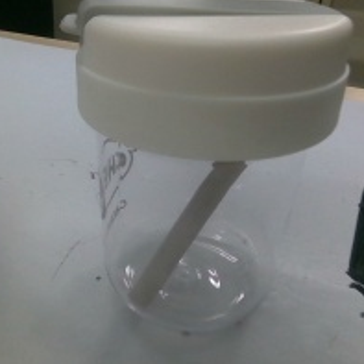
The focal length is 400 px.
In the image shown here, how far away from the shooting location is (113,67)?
0.100 metres

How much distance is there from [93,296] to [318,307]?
0.102 m

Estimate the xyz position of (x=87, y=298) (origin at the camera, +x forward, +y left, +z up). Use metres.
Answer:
(0.178, 0.043, -0.053)

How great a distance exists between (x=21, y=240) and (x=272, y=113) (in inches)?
6.14

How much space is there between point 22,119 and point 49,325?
8.61 inches

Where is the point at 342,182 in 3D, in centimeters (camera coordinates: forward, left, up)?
(28.7, -10.8, 0.0)

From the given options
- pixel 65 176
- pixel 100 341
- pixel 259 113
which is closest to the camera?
pixel 259 113

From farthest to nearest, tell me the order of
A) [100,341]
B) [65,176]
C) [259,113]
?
[65,176]
[100,341]
[259,113]

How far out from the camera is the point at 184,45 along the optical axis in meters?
0.092

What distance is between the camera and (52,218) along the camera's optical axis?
0.729 feet

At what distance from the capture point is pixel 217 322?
17.2cm

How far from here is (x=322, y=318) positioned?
0.185 meters

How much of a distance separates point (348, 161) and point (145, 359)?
0.223 metres

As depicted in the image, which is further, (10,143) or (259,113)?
(10,143)

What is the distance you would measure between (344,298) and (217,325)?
65 millimetres

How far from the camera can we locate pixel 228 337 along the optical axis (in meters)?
0.170

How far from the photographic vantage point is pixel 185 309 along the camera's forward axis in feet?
0.549

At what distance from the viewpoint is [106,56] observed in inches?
3.96

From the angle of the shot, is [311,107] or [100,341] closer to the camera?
[311,107]

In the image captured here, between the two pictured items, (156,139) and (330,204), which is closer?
(156,139)

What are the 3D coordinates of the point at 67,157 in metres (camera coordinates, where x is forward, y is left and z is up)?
(0.283, 0.083, 0.017)

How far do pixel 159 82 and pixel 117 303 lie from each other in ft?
0.382

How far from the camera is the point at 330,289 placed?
20.1cm
